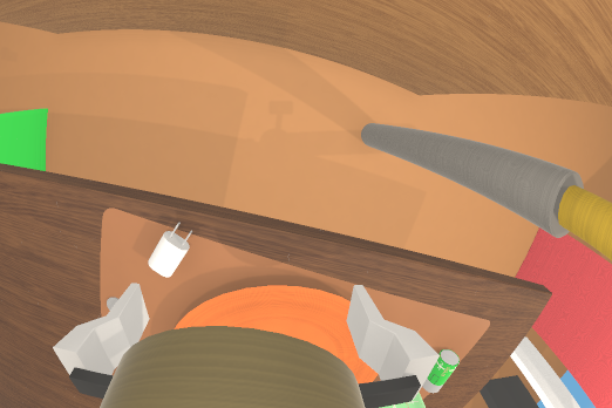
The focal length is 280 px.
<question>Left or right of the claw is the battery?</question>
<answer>right</answer>
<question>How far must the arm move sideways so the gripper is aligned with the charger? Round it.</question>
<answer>left: 7 centimeters</answer>
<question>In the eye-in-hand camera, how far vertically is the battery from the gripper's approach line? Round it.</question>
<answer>down: 21 centimeters</answer>
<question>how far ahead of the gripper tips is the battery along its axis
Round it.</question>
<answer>8 centimeters</answer>
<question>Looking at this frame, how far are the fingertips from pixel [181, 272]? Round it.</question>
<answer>15 centimeters</answer>
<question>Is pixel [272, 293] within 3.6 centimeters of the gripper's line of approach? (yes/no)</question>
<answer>no</answer>
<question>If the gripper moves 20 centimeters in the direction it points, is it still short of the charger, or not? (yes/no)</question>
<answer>no</answer>
